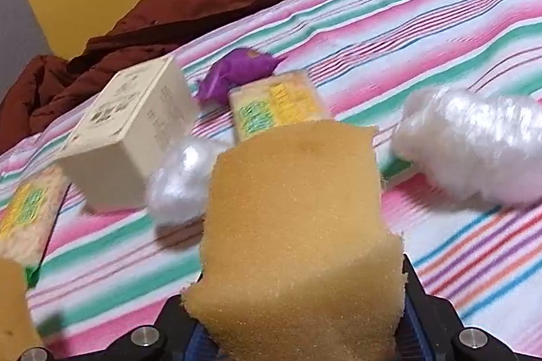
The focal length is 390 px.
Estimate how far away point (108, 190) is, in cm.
19.9
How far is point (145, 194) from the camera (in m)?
0.167
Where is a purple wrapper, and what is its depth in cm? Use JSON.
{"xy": [237, 72], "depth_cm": 24.8}
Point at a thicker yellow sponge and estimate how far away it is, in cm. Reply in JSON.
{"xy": [297, 242], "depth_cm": 9.1}
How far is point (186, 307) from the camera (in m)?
0.084
